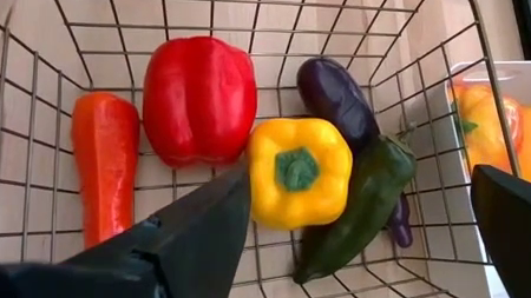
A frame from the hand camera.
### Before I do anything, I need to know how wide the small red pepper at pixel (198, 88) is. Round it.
7 cm.

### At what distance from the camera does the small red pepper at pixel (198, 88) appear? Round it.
23 cm.

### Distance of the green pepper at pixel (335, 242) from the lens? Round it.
27 cm.

